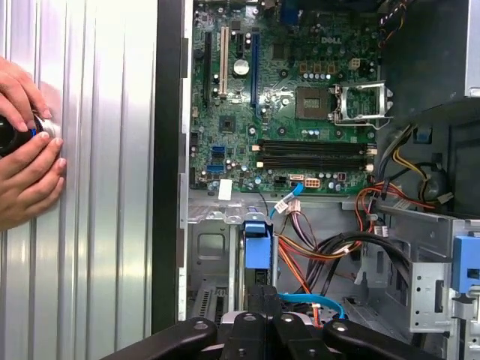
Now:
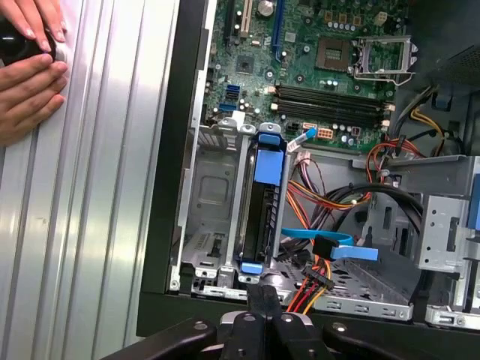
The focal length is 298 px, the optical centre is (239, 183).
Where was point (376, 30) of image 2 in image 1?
[352, 74]
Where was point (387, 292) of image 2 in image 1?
hidden
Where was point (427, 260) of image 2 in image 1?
[417, 323]
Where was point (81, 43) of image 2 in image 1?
[67, 116]
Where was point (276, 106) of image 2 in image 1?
[262, 164]
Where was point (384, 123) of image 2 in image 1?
[368, 167]
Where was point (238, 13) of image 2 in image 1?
[215, 76]
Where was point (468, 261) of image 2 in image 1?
[456, 319]
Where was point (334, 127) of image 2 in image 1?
[320, 175]
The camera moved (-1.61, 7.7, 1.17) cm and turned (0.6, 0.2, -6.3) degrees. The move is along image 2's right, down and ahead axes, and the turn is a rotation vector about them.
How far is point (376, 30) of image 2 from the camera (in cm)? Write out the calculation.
In image 1: (352, 74)
Lens distortion: small
With the camera's turn undone = (352, 74) rotated by (-0.6, -0.2, 6.3) degrees = (361, 91)
Parallax in y = 91 - 30 = 61 px
Pixels from centre = 91 - 183 = -92 px
Depth = (focal length * move down - pixels from centre * move ahead) / parallax = (298 * 7.7 - (-92) * 1.17) / 61 = (2294.6 - (-107.64)) / 61 = 2402.24 / 61 = 39.4 cm
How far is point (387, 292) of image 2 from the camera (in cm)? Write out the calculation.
In image 1: hidden, so can't triangulate
Depth: about 28.0 cm
